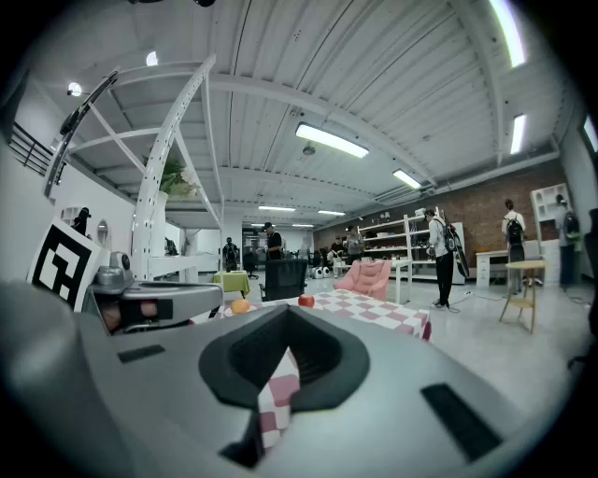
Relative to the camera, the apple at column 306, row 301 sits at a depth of 0.6 metres.
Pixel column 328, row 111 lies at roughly 1.3 metres from the camera.
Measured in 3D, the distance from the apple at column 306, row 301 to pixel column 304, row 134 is 1.9 metres.
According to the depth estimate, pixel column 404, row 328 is 0.4 metres from the camera.
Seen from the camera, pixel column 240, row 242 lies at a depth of 4.8 metres.
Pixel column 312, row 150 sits 1.9 metres from the camera.
